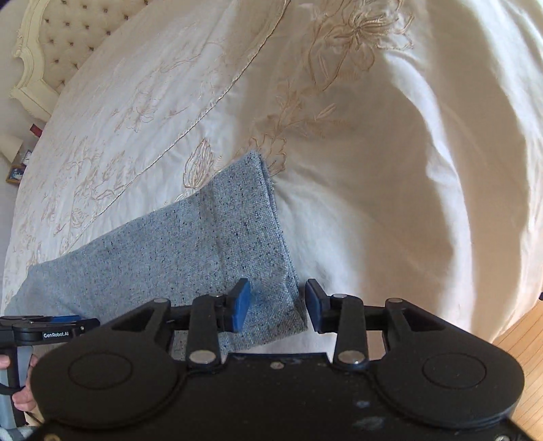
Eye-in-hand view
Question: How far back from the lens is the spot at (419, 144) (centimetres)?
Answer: The spot at (419, 144) sits about 10.2 centimetres away.

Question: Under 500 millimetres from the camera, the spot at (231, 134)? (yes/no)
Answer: Yes.

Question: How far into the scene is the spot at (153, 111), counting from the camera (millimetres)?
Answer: Roughly 354 millimetres from the viewpoint.

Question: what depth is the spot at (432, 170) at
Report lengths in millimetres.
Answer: Roughly 101 millimetres.

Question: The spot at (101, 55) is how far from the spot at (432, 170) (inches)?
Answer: Roughly 64.4 inches in a straight line.

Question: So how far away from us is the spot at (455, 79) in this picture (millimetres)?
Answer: It's about 85 millimetres away.

